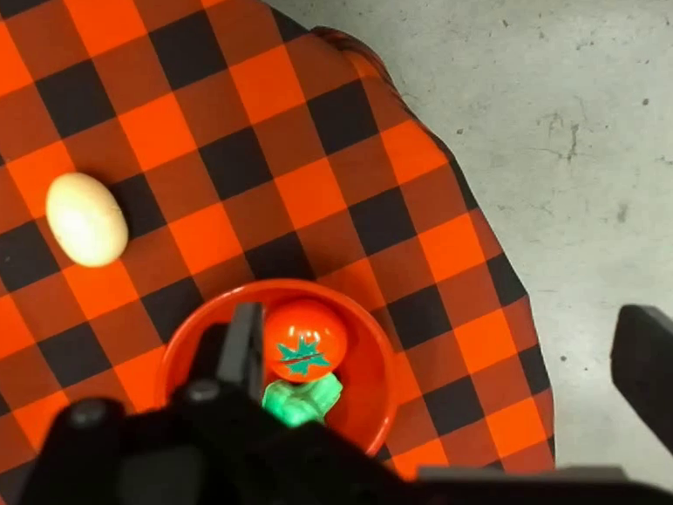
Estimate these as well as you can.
(1) What's the 3D distance the pale egg seen at (86, 219) to the spot at pixel (540, 54)?
Solution: 1.001 m
(2) What's the 3D distance the spot at pixel (192, 265) to the spot at pixel (671, 96)?
Solution: 1.112 m
(3) What's the 3D distance the spot at pixel (484, 223) to the spot at pixel (208, 91)?
Solution: 0.218 m
(4) What's the 3D distance the spot at pixel (361, 339) to the spot at pixel (516, 89)?
Solution: 0.878 m
(5) Could you figure out which of the spot at pixel (361, 339) and the spot at pixel (671, 96) is farther away?
Solution: the spot at pixel (671, 96)
